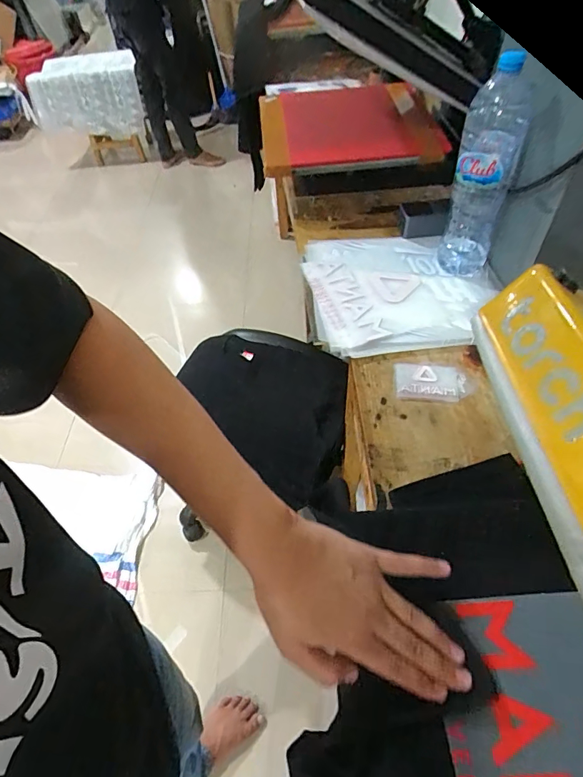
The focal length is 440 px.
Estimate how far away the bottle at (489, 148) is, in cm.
68.1
